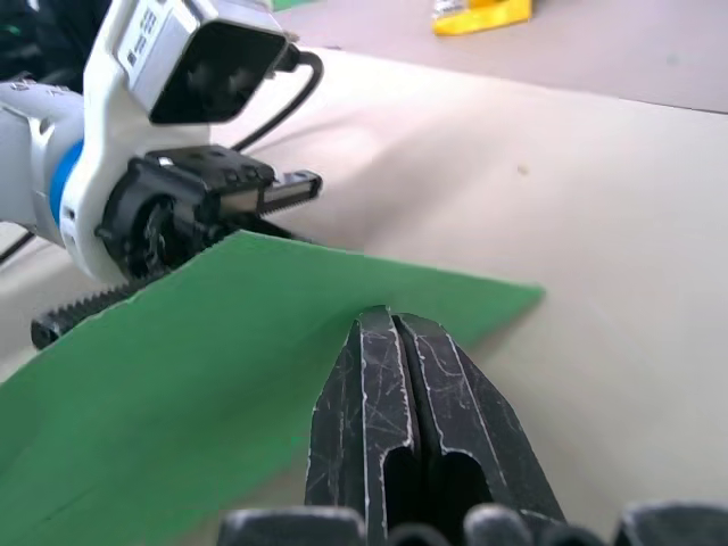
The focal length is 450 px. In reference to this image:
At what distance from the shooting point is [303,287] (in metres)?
0.10

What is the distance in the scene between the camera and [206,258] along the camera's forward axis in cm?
8.8

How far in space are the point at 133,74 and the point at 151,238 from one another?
0.175 ft

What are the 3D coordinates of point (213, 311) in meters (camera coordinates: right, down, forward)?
(-0.031, 0.009, 0.092)

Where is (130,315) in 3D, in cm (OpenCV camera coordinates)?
(-4.6, 0.9, 8.7)

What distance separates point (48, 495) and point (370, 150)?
20.8 centimetres

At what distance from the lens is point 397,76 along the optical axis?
31.2 cm

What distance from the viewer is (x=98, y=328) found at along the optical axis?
8.8 cm

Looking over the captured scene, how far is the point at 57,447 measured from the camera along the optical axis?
3.90 inches

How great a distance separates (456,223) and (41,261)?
0.27 meters

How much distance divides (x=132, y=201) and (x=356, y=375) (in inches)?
4.87

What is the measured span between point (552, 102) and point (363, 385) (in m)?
0.22

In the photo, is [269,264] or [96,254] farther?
[96,254]

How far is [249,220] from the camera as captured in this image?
16.7 centimetres

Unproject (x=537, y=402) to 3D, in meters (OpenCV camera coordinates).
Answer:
(0.049, 0.037, 0.124)

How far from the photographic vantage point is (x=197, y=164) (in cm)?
15.6

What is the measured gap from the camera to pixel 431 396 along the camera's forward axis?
0.211ft

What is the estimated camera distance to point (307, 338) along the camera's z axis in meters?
0.10

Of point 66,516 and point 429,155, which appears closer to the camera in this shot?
point 66,516

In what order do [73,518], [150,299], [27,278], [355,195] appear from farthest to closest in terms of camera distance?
1. [27,278]
2. [355,195]
3. [73,518]
4. [150,299]

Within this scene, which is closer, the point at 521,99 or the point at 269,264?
the point at 269,264

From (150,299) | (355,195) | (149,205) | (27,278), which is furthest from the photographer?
(27,278)

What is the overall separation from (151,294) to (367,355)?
47 millimetres
